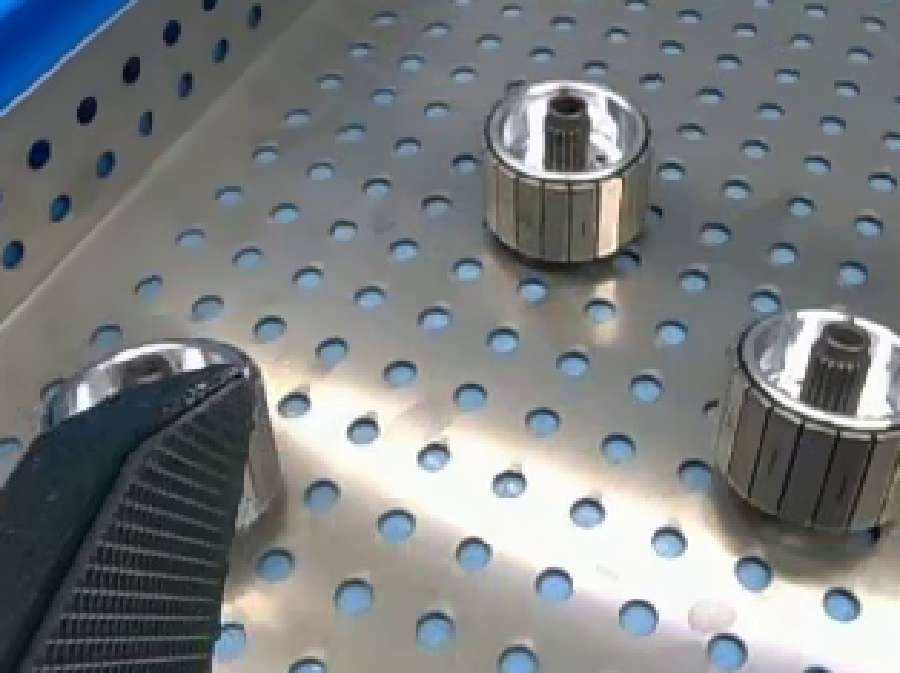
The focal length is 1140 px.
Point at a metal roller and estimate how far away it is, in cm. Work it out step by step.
Position in the image: (835, 396)
Edge pixels: (792, 523), (852, 319)
Size in pixels = sqrt((852 - 792)^2 + (523 - 319)^2) = 213 px
Actual size: about 3.9 cm
Distance from the camera = focal length * actual size / size in pixels = 1140 * 3.9 / 213 = 20.9 cm
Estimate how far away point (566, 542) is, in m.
0.214
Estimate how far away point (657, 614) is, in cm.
20.4
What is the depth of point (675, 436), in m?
0.230
